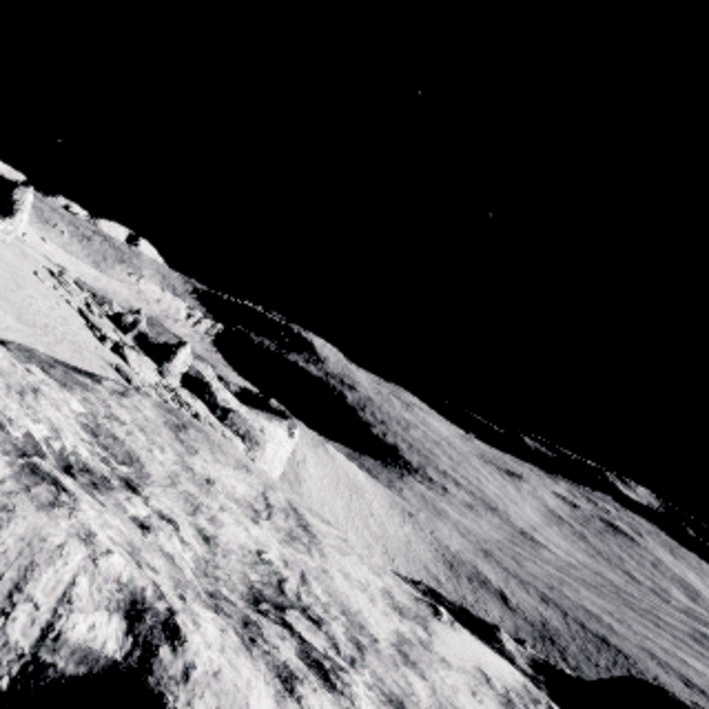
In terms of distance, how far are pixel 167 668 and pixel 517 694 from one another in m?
9.76

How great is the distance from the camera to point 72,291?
31.5 meters

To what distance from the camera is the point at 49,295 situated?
22218mm

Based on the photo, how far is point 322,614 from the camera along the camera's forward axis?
385 inches

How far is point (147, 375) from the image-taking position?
25696 millimetres

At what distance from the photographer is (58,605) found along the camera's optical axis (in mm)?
4371

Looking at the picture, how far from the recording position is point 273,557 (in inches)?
405

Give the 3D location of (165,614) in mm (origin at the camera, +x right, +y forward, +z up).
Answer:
(-1399, 5072, -1897)

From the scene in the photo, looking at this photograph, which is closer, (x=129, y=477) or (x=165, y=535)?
(x=165, y=535)

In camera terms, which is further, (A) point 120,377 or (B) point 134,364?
(B) point 134,364

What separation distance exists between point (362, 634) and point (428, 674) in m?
1.29

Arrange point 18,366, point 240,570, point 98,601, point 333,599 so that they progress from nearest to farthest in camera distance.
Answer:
point 98,601
point 18,366
point 240,570
point 333,599

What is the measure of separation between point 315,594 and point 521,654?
25.8 feet

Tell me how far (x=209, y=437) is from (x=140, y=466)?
432 cm

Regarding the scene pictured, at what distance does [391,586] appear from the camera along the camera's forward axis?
13.7 metres

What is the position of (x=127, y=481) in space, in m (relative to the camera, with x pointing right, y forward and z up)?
(-2.80, 8.38, -1.57)

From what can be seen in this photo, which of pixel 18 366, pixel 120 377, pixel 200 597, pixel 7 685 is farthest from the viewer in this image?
pixel 120 377

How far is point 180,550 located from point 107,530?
2.01 metres

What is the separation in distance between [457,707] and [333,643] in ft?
8.34

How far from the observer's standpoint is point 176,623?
5.04m

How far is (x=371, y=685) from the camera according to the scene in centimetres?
875

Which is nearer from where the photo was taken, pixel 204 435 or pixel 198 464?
pixel 198 464

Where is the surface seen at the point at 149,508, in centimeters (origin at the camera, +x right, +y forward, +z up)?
(-239, 796, -178)
